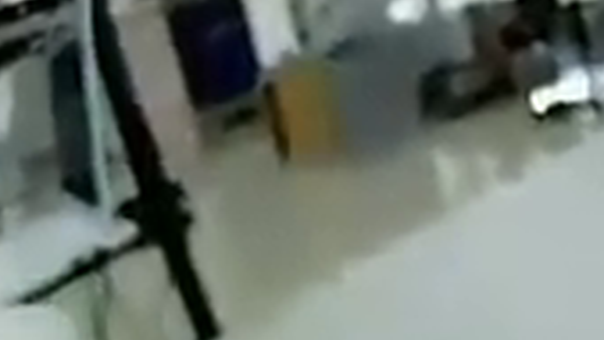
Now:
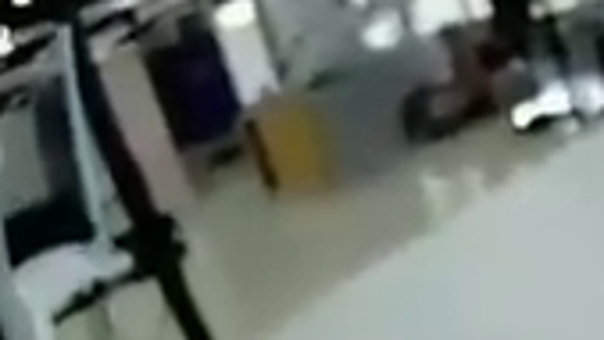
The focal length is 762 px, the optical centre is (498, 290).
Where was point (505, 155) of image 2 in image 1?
[523, 142]
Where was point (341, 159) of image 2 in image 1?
[355, 130]
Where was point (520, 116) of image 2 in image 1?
[537, 101]
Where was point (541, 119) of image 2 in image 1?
[559, 106]
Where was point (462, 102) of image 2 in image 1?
[482, 82]
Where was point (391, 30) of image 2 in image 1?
[416, 5]
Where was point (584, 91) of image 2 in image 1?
out of view
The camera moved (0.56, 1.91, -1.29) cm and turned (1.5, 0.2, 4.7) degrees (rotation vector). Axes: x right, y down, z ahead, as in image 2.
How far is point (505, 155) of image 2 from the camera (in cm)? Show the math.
Same point in image 1: (523, 142)
Lens distortion: small
With the camera's turn undone = (523, 142) rotated by (-1.5, -0.2, -4.7) degrees = (509, 161)
Parallax in y = 161 - 155 = 6 px, too small to triangulate
Depth ~ 465.3 cm
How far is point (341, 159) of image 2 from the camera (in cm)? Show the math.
Same point in image 1: (355, 130)
Lens distortion: small
With the camera's turn undone = (355, 130) rotated by (-1.5, -0.2, -4.7) degrees = (341, 163)
Parallax in y = 163 - 159 = 4 px, too small to triangulate
Depth ~ 510.6 cm
